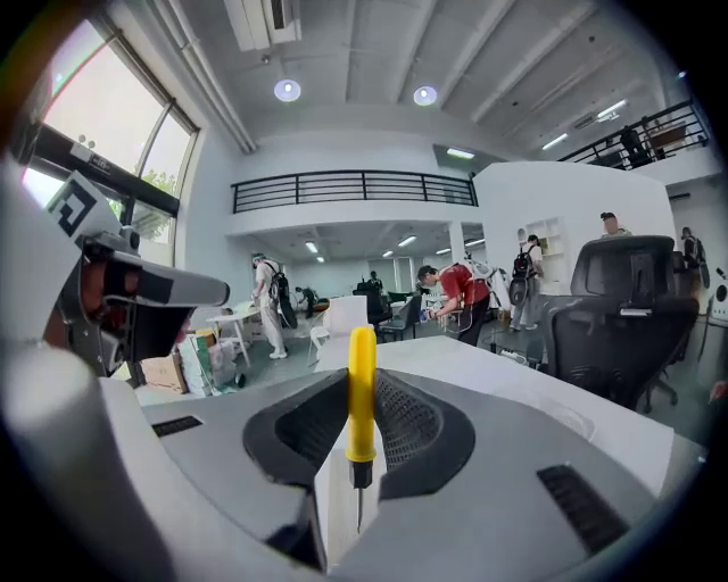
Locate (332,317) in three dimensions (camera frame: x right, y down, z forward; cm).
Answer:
(-35.2, 33.0, 185.4)

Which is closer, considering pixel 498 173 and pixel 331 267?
pixel 498 173

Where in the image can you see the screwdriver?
(362, 392)

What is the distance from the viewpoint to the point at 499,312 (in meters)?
2.87

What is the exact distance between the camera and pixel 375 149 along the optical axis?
3.53 m

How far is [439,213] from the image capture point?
11.860ft

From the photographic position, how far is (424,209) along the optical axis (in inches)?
140.66

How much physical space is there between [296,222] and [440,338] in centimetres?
339.2

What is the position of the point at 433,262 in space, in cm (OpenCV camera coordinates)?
(332.6, -124.2, 788.0)

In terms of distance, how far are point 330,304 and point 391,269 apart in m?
6.53

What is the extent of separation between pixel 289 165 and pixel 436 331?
15.645 feet

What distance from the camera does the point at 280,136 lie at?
3.15 meters

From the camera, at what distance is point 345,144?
3.41 m

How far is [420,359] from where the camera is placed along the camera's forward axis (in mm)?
610

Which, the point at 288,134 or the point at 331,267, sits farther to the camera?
the point at 331,267

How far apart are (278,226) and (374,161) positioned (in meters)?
2.68

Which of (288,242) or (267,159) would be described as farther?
(288,242)

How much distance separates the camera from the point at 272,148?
124.74 inches
